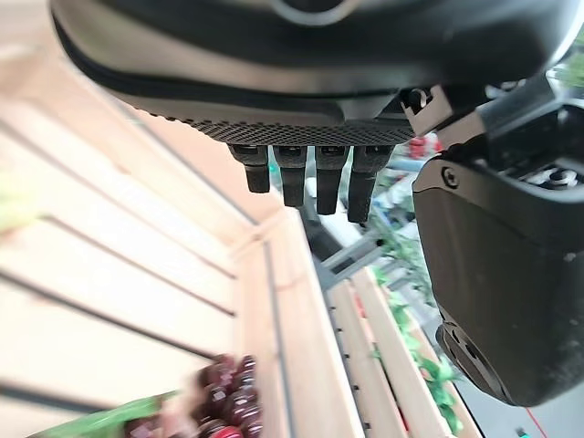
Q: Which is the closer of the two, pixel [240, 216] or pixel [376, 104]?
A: pixel [376, 104]
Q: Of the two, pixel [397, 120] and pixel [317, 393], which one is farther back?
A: pixel [317, 393]
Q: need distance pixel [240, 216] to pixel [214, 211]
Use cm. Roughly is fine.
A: 4 cm
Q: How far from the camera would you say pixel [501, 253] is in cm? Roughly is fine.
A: 6 cm
